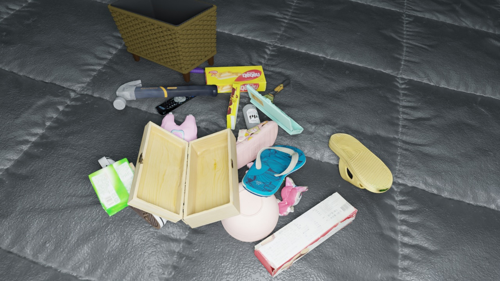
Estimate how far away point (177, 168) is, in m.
0.809
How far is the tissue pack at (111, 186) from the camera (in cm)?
81.7
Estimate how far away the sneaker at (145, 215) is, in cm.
89.3
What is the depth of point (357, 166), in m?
0.960
